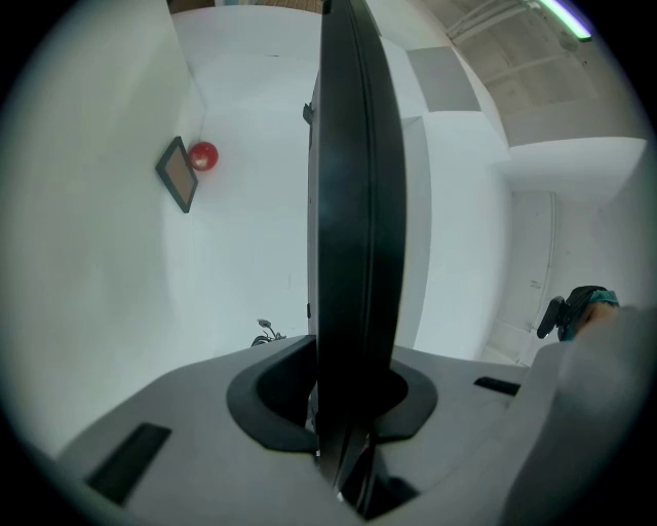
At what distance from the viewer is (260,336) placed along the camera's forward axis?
0.498m

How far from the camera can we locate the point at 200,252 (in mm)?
400

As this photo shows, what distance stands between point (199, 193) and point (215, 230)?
12.7 centimetres

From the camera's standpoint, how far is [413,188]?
519 mm

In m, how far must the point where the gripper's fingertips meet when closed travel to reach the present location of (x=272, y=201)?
0.452

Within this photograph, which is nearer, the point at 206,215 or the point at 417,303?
the point at 206,215

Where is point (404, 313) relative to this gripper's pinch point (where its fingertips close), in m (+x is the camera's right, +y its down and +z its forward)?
(0.318, 0.168, 0.475)

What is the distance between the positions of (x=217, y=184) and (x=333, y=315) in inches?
20.82

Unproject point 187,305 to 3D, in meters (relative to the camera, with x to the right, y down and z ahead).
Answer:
(-0.454, 0.148, 0.399)

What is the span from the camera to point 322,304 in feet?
0.212

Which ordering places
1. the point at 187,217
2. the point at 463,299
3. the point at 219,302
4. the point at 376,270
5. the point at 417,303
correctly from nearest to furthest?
the point at 376,270 < the point at 187,217 < the point at 219,302 < the point at 417,303 < the point at 463,299

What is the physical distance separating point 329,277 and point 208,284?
20.42 inches

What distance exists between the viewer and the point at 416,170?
1.613ft

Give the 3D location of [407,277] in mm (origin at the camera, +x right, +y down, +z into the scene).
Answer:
(323, 70, 578)

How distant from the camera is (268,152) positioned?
42.2 centimetres

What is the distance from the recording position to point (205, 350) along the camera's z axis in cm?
43.5

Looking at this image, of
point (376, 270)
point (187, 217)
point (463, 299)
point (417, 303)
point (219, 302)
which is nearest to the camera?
point (376, 270)

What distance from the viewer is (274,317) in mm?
508

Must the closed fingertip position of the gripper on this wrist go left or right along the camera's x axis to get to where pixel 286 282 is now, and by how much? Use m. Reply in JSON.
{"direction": "left", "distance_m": 0.138}

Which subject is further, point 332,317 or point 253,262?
point 253,262

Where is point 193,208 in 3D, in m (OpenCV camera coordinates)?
(-0.400, -0.159, 0.373)

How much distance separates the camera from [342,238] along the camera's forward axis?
61 mm

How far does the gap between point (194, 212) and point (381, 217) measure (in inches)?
21.32

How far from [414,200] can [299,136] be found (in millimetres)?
475

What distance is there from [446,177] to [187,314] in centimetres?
106.2

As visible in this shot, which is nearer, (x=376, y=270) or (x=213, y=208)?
(x=376, y=270)

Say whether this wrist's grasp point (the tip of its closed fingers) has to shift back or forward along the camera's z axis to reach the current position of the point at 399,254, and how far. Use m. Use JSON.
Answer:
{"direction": "back", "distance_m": 0.050}
